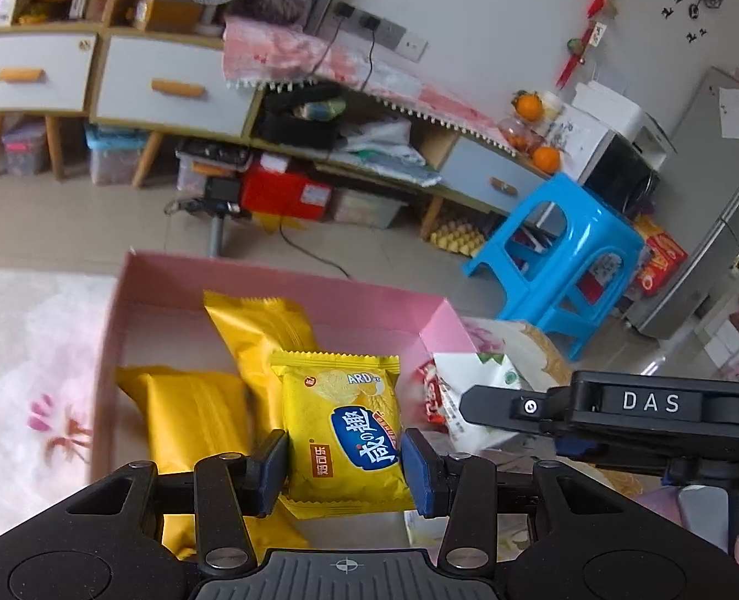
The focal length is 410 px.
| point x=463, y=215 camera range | 1.52 m |
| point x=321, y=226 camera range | 1.13 m |
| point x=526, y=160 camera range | 1.23 m |
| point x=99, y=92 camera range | 0.68 m |
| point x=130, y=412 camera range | 0.19 m |
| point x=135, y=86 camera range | 0.71 m |
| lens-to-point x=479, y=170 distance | 1.16 m |
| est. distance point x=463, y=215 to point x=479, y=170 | 0.37 m |
